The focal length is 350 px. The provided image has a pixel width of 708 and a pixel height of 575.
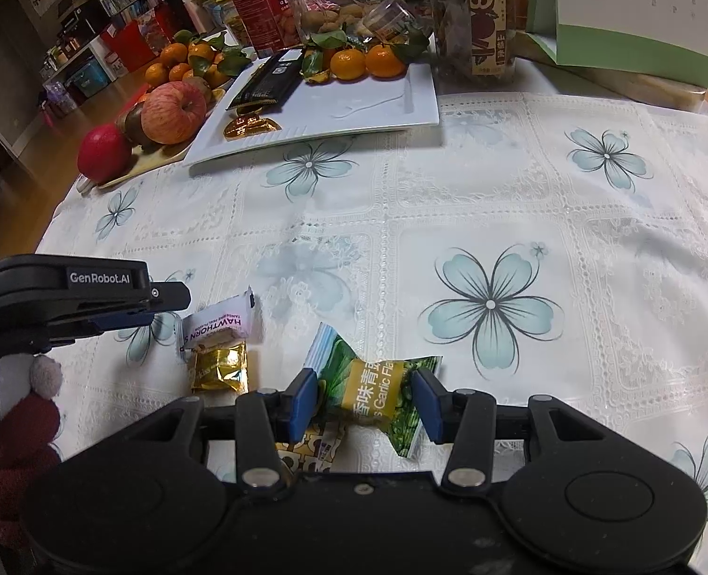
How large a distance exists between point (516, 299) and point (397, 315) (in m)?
0.07

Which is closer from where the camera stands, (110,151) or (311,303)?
(311,303)

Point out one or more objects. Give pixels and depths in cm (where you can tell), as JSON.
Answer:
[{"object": "white tray", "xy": [381, 109]}, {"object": "green packet", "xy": [371, 392], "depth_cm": 14.7}, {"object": "white flowered tabletop", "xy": [499, 195], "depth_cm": 22.4}, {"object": "white hawthorn bar", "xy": [221, 323], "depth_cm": 20.7}, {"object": "gold packet", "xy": [219, 370], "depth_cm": 19.3}]

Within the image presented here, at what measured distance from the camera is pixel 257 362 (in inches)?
8.08

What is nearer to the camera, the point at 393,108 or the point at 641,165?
the point at 641,165

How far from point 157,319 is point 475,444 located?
252 mm

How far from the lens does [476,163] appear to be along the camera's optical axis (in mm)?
242

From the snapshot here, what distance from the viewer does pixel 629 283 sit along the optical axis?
169mm

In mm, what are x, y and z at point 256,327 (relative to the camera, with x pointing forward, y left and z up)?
(218, 62, -25)

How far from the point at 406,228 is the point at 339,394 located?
0.13 m

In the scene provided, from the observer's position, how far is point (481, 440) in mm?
68

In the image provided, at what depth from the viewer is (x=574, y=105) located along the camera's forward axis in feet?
0.83

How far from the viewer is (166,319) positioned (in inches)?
9.51

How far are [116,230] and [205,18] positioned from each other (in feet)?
7.46

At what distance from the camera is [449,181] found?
9.41 inches

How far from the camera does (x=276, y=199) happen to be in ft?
0.88

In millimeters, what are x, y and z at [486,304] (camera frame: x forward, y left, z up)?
(190, -75, -10)

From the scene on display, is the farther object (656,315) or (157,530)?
(656,315)
